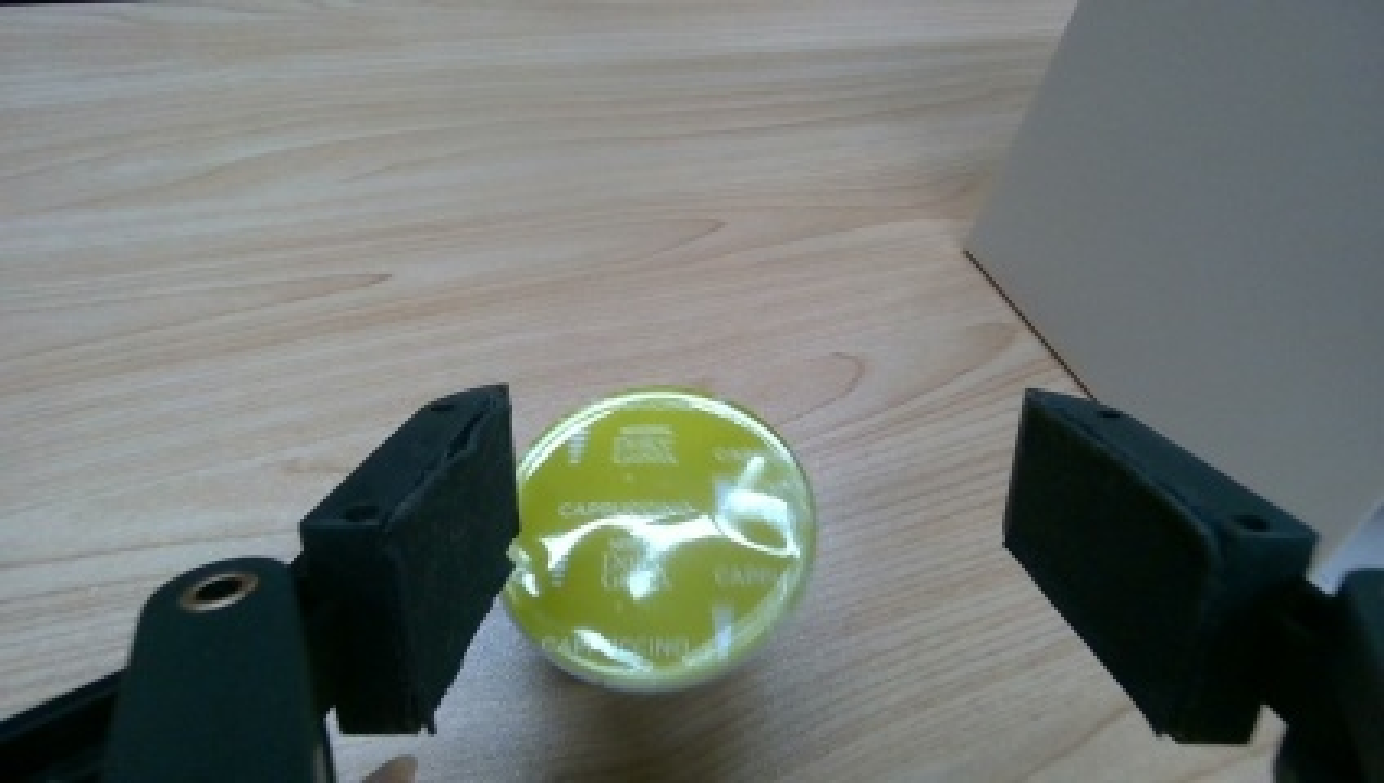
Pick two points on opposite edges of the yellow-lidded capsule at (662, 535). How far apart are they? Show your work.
Real size ≈ 4.6 cm
Edge pixels: (643, 689), (681, 394)
Size in pixels = sqrt((681 - 643)^2 + (689 - 394)^2) = 297 px
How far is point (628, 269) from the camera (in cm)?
20.3
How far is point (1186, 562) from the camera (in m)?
0.067
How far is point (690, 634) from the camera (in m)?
0.094
